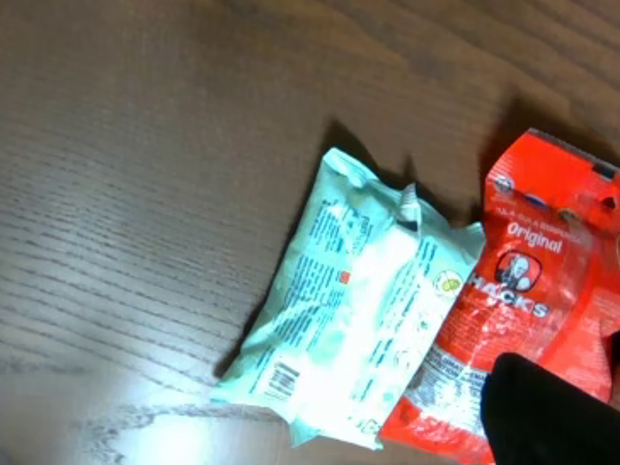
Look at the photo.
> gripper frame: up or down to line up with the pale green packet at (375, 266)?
Move down.
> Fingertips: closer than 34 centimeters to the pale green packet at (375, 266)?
yes
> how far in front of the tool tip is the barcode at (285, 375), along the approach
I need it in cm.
Something like 11.7 centimeters.
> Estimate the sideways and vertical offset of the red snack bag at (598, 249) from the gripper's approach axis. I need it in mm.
Go 157 millimeters to the right and 56 millimeters down.
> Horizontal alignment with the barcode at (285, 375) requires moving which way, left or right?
right
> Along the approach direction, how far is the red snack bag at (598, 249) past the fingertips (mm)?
130 millimeters in the pointing direction.
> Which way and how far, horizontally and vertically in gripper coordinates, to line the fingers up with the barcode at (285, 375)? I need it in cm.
The in-plane displacement from the gripper axis to the barcode at (285, 375) amounts to 2.4 centimeters to the right and 11.4 centimeters down.
